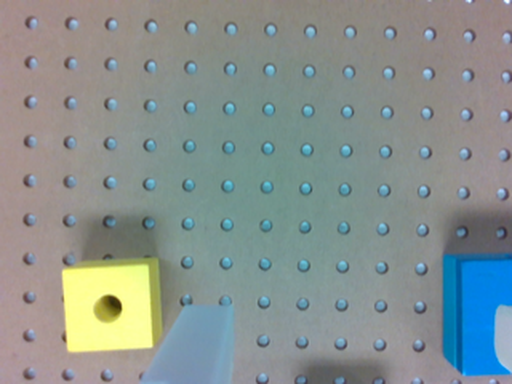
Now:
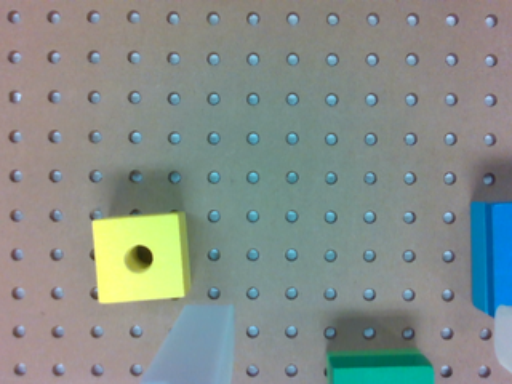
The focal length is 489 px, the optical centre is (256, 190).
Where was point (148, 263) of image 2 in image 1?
[118, 311]
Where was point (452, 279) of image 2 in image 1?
[423, 330]
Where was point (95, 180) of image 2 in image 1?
[68, 224]
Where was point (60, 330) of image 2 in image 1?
[31, 372]
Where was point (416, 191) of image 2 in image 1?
[389, 242]
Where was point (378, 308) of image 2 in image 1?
[349, 357]
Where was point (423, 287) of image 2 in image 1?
[394, 337]
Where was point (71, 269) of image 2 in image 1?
[43, 313]
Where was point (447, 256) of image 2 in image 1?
[419, 307]
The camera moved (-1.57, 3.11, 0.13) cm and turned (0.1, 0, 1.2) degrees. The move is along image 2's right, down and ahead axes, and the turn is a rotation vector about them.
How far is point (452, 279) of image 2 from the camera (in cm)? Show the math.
Match in image 1: (423, 330)
Lens distortion: small
Without the rotation = (423, 330) rotated by (-0.1, 0, -1.2) degrees = (426, 327)
Parallax in y = 327 - 279 = 48 px
Pixels from centre = 327 - 190 = 137 px
Depth = (focal length × move down - pixels from centre × move ahead) / parallax = (489 × 3.11 - 137 × 0.13) / 48 = (1520.79 - 17.81) / 48 = 1502.98 / 48 = 31.3 cm
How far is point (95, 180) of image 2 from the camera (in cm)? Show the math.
Match in image 1: (68, 224)
Lens distortion: small
Without the rotation = (68, 224) rotated by (-0.1, 0, -1.2) degrees = (69, 229)
Parallax in y = 229 - 180 = 49 px
Pixels from centre = 229 - 190 = 39 px
Depth = (focal length × move down - pixels from centre × move ahead) / parallax = (489 × 3.11 - 39 × 0.13) / 49 = (1520.79 - 5.07) / 49 = 1515.72 / 49 = 30.9 cm
